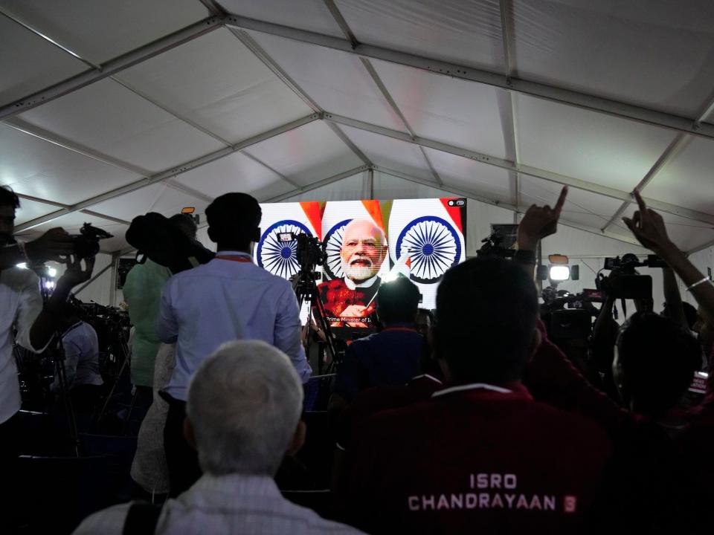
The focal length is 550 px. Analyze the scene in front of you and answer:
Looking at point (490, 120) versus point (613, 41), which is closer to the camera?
point (613, 41)

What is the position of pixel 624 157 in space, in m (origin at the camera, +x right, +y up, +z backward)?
(2.59, 1.07, -5.32)

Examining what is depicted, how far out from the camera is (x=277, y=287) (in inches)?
68.9

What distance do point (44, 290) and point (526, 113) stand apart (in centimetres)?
446

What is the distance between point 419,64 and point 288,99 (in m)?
2.66

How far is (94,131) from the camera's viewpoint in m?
6.54

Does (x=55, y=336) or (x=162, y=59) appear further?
(x=162, y=59)

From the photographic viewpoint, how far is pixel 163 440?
1.72m

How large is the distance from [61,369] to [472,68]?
13.0 ft

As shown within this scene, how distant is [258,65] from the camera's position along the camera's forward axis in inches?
245

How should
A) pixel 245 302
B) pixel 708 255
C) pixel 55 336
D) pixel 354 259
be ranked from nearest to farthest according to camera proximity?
1. pixel 245 302
2. pixel 55 336
3. pixel 708 255
4. pixel 354 259

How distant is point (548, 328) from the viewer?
217 centimetres

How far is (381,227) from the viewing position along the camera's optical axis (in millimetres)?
8172

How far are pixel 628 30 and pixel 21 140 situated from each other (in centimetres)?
626

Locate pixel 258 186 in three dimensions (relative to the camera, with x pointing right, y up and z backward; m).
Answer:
(-1.74, 1.43, -9.74)

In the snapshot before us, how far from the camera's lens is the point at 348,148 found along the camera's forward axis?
9133 mm

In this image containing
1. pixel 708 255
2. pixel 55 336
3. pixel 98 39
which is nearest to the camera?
pixel 55 336

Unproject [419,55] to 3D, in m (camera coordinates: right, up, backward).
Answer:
(0.56, 1.92, -4.99)

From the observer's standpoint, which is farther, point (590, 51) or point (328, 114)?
point (328, 114)

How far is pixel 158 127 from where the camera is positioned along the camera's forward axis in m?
6.93

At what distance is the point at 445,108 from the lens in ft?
19.3

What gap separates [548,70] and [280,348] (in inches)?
142

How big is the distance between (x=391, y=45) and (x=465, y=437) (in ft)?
15.6
